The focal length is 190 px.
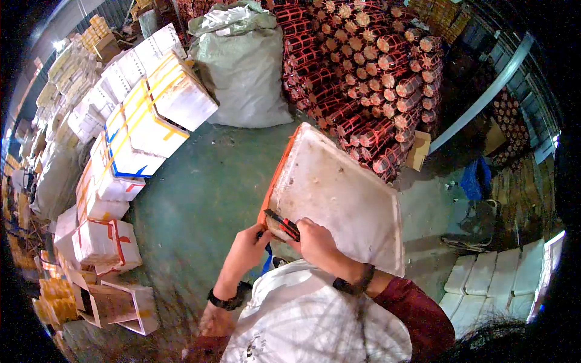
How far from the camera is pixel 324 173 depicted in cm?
64.7

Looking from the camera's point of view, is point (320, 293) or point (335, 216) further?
point (335, 216)

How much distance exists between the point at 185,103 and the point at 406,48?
187.7cm

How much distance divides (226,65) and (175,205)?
4.607 ft

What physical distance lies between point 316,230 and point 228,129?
1.71m

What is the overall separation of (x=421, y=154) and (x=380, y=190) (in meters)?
1.44

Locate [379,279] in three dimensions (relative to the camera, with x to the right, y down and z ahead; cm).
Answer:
(21.1, 22.7, 33.1)

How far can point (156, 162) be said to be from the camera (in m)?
1.34

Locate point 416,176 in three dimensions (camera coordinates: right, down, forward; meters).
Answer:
(1.477, -0.024, 1.720)

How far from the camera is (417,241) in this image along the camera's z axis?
1694 mm

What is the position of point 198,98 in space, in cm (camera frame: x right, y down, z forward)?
(-62.3, -57.1, 114.4)

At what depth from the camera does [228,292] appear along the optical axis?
32.2 cm

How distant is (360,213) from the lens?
628 millimetres

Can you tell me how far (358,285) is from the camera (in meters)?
0.34

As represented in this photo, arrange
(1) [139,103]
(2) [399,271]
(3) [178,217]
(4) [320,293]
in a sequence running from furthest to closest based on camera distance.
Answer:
(3) [178,217] > (1) [139,103] > (2) [399,271] > (4) [320,293]

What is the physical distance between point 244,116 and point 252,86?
0.36 meters

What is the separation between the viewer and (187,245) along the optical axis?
1506 millimetres

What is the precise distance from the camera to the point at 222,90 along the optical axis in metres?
1.32

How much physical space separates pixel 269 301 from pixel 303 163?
0.44 m

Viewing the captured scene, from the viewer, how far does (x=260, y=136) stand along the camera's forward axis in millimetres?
1864

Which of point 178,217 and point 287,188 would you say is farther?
point 178,217

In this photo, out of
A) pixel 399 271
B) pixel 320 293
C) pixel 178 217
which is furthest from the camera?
pixel 178 217

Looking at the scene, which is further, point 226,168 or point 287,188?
point 226,168
